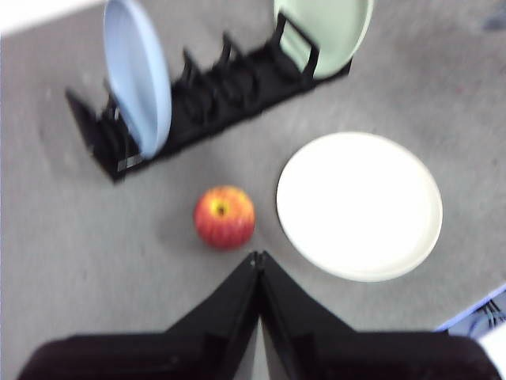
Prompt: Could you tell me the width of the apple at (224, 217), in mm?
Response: Around 71 mm, I'd say.

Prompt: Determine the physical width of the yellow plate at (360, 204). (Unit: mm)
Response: The yellow plate at (360, 204): about 203 mm.

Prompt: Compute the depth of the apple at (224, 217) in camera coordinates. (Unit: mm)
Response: It's about 405 mm away.

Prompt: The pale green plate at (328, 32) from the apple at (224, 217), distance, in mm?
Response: Just about 324 mm.

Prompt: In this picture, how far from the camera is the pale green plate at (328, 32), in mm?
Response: It's about 531 mm away.

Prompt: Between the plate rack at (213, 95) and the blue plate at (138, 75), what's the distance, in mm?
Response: About 109 mm, straight-line.

